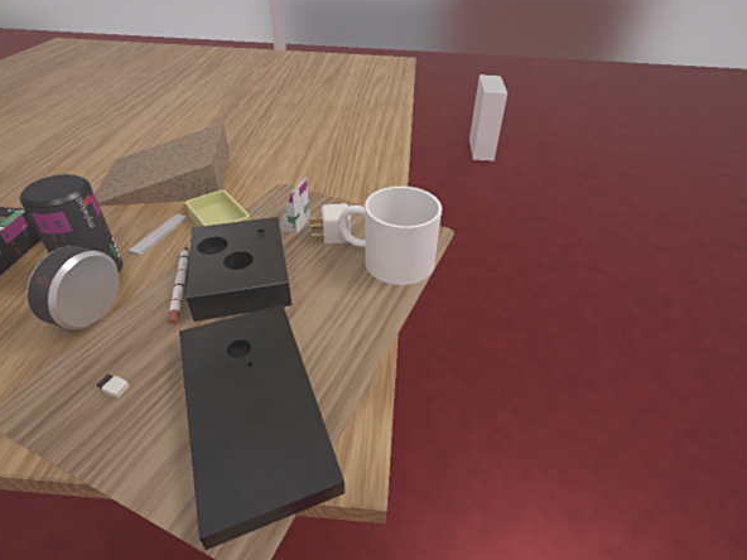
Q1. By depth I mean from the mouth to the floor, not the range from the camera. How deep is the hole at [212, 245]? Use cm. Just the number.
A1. 1.6

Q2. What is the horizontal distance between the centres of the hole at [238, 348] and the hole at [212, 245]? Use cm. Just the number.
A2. 16.1

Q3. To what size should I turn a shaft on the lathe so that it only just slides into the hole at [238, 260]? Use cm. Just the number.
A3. 3.4

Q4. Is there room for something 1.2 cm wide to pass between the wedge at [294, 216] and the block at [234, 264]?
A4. Yes.

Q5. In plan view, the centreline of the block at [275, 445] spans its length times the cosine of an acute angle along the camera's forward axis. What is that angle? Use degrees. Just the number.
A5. 23

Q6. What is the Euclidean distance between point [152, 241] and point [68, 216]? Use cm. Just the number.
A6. 13.2

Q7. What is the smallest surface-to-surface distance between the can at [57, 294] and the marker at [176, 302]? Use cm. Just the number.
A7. 5.7

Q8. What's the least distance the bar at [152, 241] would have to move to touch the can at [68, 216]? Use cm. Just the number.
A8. 1.5

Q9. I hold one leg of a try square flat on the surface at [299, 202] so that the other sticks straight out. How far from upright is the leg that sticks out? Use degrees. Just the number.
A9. 89

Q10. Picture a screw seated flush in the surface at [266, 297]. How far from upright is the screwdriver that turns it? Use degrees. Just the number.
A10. 90

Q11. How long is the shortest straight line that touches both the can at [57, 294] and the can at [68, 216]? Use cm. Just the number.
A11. 0.8

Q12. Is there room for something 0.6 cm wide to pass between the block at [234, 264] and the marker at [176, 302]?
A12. Yes.

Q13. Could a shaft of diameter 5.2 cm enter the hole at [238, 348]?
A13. No.

